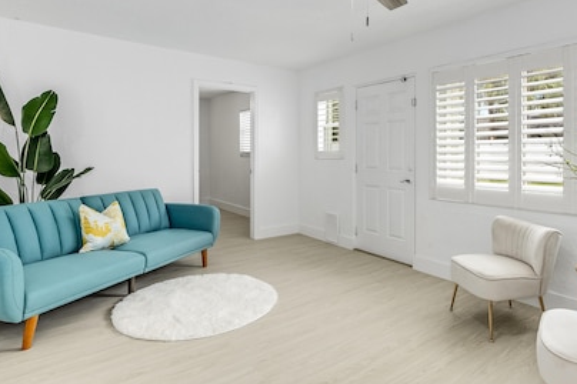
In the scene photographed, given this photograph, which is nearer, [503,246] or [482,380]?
[482,380]

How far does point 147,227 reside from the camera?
412 cm

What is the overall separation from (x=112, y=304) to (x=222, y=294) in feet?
2.91

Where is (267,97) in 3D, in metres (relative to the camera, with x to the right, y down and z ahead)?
(-0.27, -1.45, 5.42)

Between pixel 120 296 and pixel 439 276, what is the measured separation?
9.92ft

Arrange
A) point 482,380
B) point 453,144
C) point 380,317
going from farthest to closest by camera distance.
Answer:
point 453,144
point 380,317
point 482,380

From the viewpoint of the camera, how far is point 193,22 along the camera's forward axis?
360cm

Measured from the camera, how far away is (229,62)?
505 cm

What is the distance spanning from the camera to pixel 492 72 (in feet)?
9.72

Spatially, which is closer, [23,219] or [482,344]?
[482,344]

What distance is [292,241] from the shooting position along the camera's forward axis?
531 cm

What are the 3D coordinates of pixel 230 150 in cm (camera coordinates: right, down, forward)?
(-114, -91, 769)

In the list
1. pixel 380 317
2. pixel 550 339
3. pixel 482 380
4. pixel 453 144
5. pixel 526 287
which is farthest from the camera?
pixel 453 144

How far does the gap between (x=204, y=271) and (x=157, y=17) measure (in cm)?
260

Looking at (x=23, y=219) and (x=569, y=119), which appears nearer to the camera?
(x=569, y=119)

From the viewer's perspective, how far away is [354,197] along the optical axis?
15.7 feet

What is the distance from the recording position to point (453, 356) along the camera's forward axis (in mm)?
2296

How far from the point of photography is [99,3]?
10.7 feet

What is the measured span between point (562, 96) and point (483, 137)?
719 mm

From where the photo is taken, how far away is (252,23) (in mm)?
3559

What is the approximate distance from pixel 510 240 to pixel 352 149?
7.99 feet

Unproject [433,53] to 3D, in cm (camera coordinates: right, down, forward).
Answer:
(155, -147, 350)

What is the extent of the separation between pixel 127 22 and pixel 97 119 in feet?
3.90
